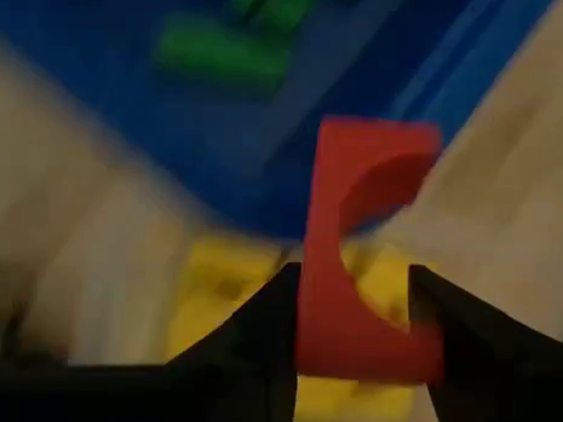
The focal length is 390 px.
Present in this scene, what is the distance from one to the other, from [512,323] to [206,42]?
0.282 meters

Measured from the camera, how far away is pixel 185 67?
295 millimetres

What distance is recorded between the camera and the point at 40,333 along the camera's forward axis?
0.976ft

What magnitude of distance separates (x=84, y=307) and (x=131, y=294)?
0.110 ft

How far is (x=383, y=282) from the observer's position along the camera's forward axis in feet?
0.997

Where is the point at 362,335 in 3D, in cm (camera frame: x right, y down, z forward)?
(1.6, 2.4, 7.6)

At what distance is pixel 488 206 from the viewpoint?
13.42 inches

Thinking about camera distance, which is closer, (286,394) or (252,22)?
(286,394)

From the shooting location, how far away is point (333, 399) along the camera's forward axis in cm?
31.3

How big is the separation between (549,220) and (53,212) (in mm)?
422

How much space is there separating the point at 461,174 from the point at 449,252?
2.77 inches

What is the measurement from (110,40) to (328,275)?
10.92 inches

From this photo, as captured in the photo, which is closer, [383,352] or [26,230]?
[383,352]

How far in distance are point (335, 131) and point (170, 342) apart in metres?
0.246

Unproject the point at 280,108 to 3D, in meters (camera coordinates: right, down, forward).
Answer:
(0.000, -0.081, 0.312)

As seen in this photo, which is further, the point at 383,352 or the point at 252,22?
the point at 252,22

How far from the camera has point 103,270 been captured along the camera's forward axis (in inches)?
11.89

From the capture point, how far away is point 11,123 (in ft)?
0.948

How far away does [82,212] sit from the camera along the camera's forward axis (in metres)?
0.298

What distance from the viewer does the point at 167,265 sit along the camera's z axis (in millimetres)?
302

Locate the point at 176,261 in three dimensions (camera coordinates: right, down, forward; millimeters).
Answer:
(-77, 38, 301)

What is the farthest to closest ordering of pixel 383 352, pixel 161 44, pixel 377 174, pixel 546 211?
pixel 546 211 > pixel 161 44 > pixel 377 174 > pixel 383 352

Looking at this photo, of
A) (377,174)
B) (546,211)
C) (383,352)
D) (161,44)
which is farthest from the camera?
(546,211)
